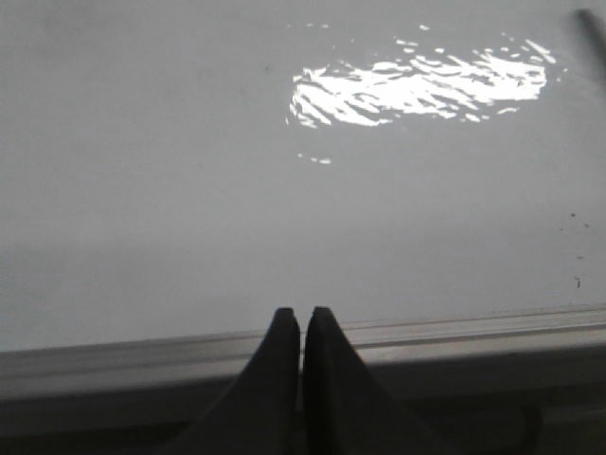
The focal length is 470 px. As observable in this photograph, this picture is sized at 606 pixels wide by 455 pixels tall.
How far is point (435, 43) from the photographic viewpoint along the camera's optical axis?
9.00 inches

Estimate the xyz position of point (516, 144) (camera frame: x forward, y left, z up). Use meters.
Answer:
(0.220, -0.099, 0.030)

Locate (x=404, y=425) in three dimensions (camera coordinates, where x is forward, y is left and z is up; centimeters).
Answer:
(6.8, -1.5, -3.1)

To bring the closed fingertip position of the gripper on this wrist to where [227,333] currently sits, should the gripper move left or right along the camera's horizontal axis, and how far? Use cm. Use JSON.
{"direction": "left", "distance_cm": 2.8}

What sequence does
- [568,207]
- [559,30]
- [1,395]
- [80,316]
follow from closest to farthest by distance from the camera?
[1,395] < [80,316] < [568,207] < [559,30]

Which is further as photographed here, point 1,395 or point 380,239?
point 380,239

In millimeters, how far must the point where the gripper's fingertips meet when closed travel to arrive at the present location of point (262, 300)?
83

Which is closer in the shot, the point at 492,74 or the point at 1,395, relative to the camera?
the point at 1,395

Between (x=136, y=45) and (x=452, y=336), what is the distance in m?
0.18

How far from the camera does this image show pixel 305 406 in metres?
0.10

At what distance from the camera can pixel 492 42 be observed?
0.23 metres

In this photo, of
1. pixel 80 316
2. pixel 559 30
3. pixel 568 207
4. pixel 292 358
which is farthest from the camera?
pixel 559 30

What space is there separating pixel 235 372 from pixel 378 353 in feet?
0.15

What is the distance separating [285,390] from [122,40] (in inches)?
7.63

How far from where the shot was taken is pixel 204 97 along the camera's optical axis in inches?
8.44

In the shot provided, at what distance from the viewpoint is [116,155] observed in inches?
8.10

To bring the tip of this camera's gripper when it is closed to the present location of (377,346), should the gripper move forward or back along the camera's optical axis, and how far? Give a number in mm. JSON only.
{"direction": "forward", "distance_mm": 34}

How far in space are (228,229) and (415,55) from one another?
0.401 ft

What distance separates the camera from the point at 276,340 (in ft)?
0.31

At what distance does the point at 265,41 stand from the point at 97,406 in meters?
0.17

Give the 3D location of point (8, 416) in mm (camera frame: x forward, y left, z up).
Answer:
(146, 91, -64)

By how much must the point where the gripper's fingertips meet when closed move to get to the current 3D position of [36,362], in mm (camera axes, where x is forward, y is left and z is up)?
(25, 80, -13)

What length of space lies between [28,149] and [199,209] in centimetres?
7.8

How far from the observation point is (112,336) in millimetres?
190

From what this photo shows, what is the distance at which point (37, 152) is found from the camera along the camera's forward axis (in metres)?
0.20

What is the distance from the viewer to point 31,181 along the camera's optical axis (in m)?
0.20

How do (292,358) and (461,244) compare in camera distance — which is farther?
(461,244)
